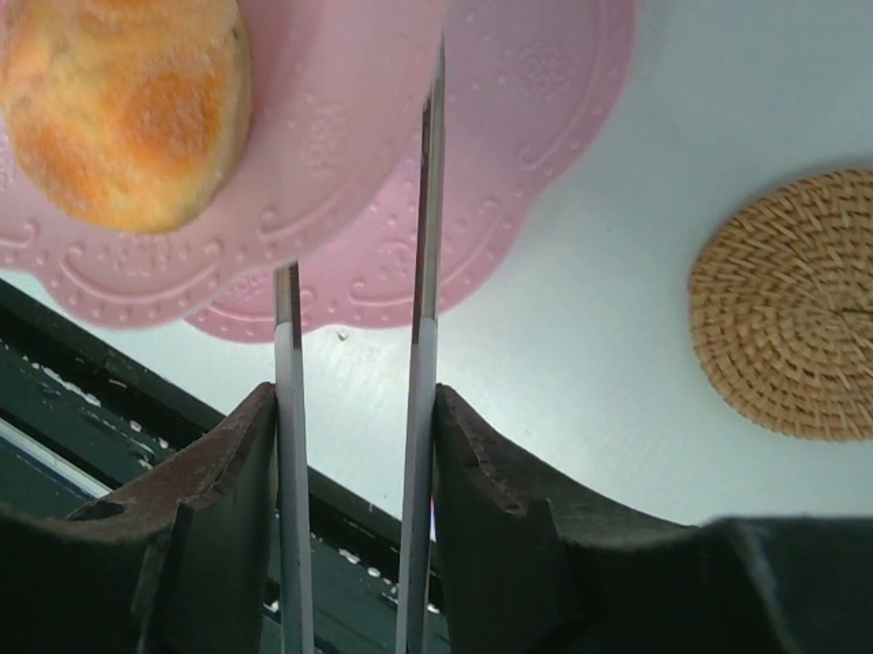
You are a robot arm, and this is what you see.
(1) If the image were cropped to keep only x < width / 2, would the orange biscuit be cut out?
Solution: no
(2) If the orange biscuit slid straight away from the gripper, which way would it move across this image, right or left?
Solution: left
